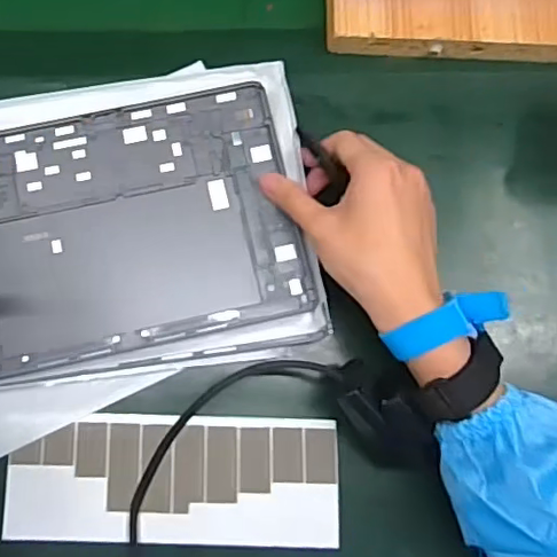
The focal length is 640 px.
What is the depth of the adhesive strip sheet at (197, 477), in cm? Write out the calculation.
Endpoints: (6, 477), (338, 485)
Actual size ≈ 22.0 cm
Size in the image = √((338 − 6)² + (485 − 477)²) = 332 px
Depth = focal length × actual size / size in the image = 640 × 22.0 / 332 = 42.4 cm
